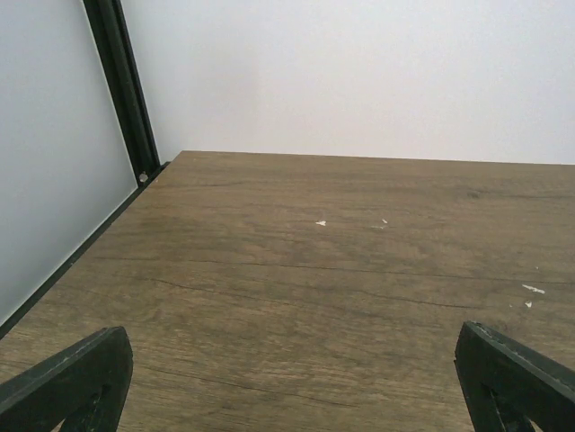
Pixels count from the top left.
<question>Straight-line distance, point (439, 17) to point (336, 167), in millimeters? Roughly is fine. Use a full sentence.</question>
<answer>Between point (439, 17) and point (336, 167), the distance is 200 millimeters.</answer>
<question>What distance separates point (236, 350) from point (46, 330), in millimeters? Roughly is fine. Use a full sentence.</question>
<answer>The direct distance between point (236, 350) and point (46, 330) works out to 141 millimeters.</answer>
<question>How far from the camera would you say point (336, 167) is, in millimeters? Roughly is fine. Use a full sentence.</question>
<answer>Point (336, 167) sits 456 millimeters from the camera.</answer>
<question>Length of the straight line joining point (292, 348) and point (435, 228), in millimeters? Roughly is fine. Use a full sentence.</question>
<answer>From point (292, 348) to point (435, 228) it is 192 millimeters.</answer>
